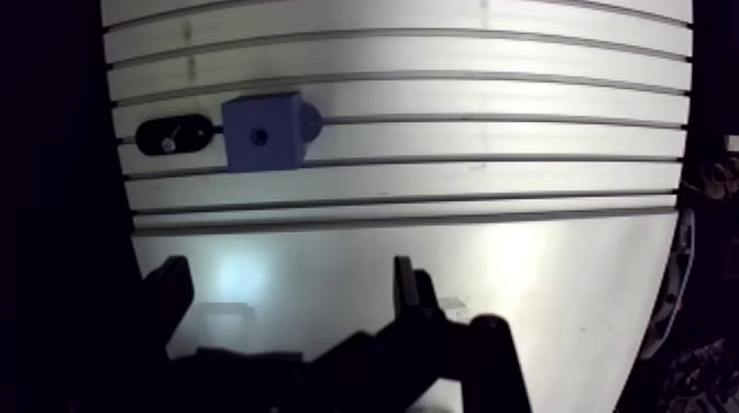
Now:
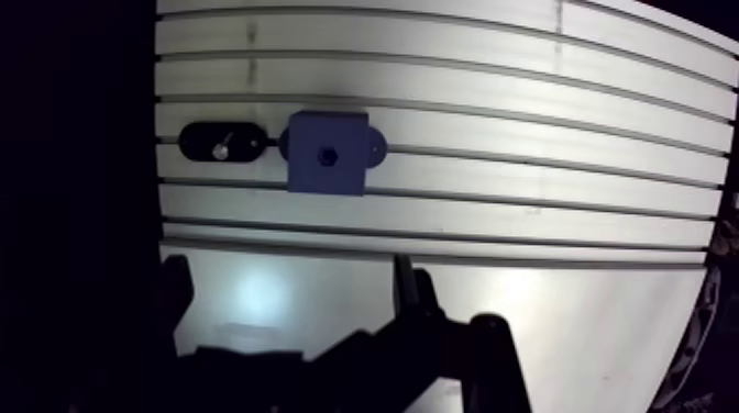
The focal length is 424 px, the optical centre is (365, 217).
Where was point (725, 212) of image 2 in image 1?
[694, 153]
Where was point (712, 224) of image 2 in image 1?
[679, 165]
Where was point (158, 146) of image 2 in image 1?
[120, 147]
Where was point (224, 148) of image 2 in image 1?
[170, 141]
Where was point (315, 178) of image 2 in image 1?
[250, 158]
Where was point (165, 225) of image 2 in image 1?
[135, 218]
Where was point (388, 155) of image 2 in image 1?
[324, 127]
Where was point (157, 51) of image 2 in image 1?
[108, 60]
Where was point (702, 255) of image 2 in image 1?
[672, 198]
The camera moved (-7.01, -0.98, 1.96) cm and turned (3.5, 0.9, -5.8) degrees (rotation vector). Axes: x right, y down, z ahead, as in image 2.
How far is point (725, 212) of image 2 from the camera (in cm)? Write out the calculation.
Same point in image 1: (694, 153)
Lens distortion: too large to triangulate
Estimated depth: about 47.8 cm
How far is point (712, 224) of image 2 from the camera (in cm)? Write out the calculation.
Same point in image 1: (679, 165)
Lens distortion: too large to triangulate
Estimated depth: about 48.4 cm
